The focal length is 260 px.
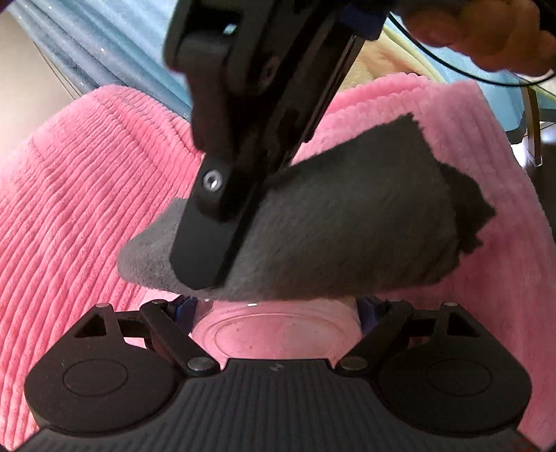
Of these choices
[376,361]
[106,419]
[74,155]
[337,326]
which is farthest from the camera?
[74,155]

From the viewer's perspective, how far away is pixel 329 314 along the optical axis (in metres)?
0.104

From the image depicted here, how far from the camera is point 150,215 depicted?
1.638 feet

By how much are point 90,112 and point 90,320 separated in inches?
25.26

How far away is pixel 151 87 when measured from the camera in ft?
2.141

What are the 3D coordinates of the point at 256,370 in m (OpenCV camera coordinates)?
(-0.006, 0.036, 0.060)

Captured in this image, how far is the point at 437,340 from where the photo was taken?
6.4 cm

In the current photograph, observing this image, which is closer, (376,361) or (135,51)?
(376,361)

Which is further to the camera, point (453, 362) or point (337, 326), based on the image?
point (337, 326)

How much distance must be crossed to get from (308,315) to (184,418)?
7.0 cm

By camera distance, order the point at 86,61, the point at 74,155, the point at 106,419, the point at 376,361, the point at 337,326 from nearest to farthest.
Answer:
the point at 106,419
the point at 376,361
the point at 337,326
the point at 74,155
the point at 86,61

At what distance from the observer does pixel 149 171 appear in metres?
0.541

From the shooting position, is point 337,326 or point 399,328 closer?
point 399,328

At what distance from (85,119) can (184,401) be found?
2.176ft

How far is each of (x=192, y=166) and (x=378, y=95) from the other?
43.7cm

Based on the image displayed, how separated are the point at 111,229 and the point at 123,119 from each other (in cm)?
30.2

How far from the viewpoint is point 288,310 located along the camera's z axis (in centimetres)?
10.5

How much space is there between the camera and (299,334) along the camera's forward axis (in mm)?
104

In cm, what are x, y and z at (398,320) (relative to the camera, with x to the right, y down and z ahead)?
(4.1, 3.2, 8.0)

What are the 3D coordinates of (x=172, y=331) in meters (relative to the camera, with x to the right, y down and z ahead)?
(-0.035, 0.034, 0.076)

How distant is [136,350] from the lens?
0.204 ft

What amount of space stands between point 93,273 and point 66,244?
0.070 m

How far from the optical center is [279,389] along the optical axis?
0.175 feet
